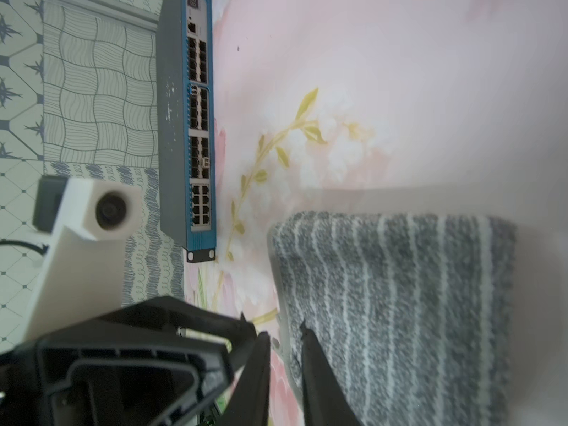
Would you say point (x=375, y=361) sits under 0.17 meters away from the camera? Yes.
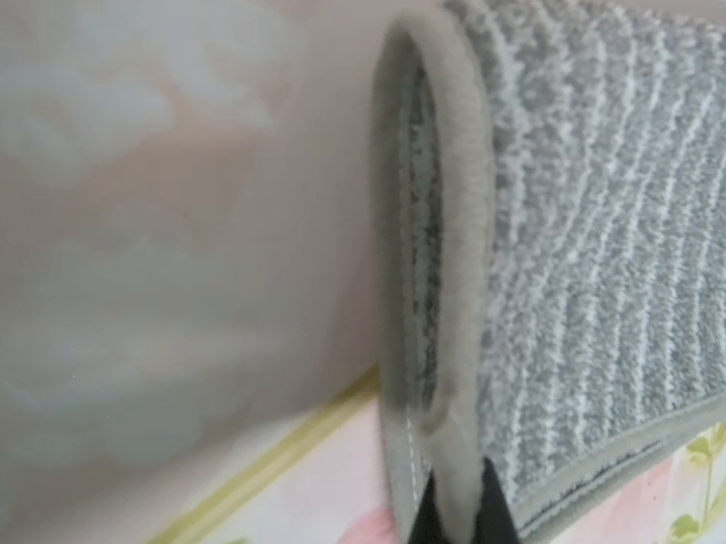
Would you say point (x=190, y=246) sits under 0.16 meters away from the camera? Yes.
